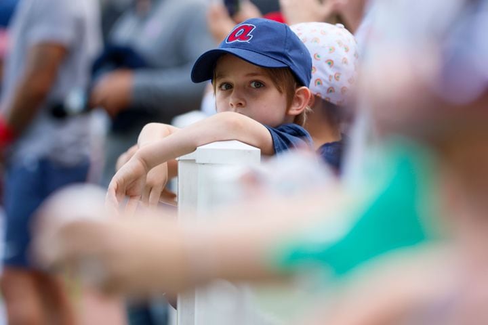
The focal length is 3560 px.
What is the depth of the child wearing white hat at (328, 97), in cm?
687.0
